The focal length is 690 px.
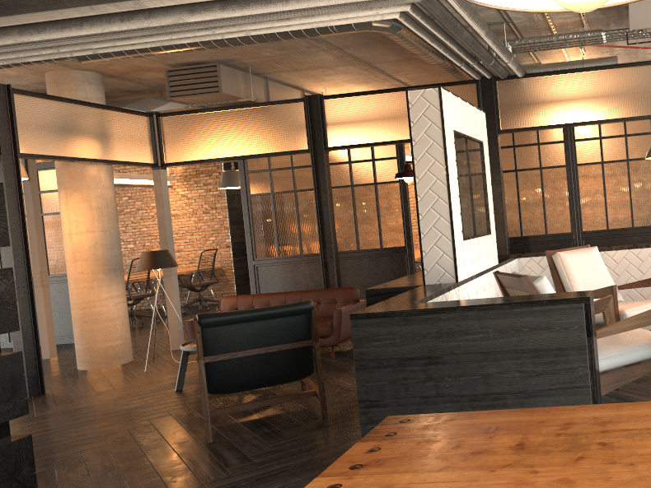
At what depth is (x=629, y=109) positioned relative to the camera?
666 centimetres

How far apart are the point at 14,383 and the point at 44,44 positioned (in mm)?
2884

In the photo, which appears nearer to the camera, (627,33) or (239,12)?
(239,12)

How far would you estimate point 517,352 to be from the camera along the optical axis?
3.17 meters

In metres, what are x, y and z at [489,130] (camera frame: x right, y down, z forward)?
(1.69, -1.24, 7.32)

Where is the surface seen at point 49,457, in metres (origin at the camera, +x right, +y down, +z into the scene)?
(-1.58, 1.30, 5.02)

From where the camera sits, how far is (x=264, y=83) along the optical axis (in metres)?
8.66

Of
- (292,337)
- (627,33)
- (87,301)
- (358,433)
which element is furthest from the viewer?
(87,301)

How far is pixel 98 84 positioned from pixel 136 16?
3.45 m

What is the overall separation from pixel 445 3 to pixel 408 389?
3783mm

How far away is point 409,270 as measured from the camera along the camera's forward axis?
29.1 feet

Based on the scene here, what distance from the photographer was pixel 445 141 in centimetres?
445

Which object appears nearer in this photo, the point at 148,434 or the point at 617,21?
the point at 148,434

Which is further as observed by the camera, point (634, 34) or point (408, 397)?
point (634, 34)

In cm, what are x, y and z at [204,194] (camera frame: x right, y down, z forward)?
(-212, -94, 1442)

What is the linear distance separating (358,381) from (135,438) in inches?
85.5

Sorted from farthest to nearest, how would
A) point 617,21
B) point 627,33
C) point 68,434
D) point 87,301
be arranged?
point 87,301 > point 617,21 > point 627,33 > point 68,434

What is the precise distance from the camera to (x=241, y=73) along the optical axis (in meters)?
8.22

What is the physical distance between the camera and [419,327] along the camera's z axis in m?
3.37

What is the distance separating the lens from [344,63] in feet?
26.8

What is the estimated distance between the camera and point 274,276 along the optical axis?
31.7ft

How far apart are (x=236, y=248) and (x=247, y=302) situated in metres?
6.67

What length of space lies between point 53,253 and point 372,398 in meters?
8.38
